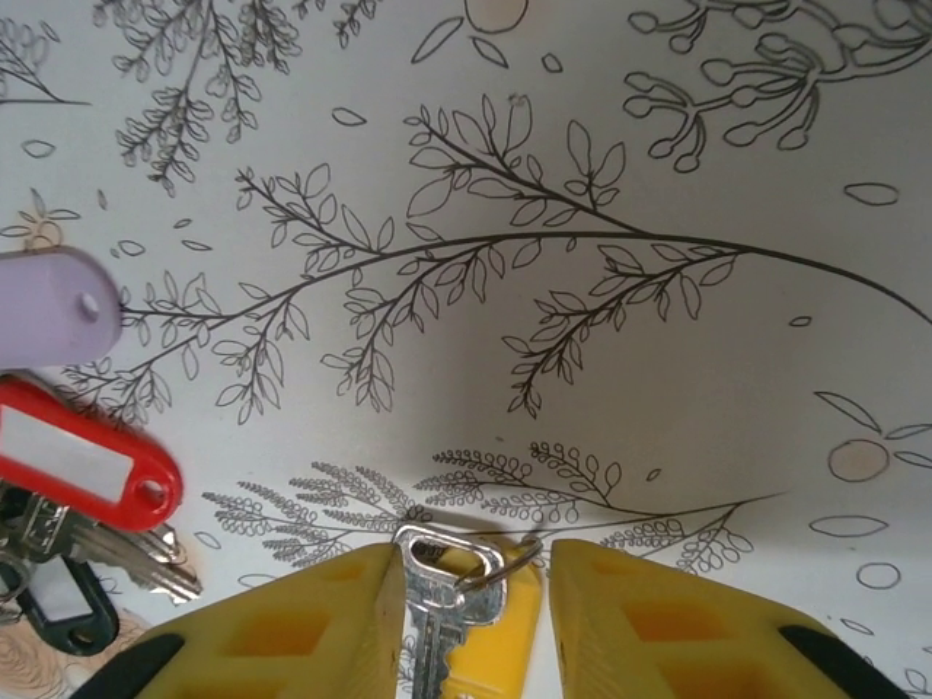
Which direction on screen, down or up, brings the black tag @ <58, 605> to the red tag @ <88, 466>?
up
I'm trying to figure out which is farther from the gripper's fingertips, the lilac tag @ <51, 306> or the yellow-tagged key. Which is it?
lilac tag
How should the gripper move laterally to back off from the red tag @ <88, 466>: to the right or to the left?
right
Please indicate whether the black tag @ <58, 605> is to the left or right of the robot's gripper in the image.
left
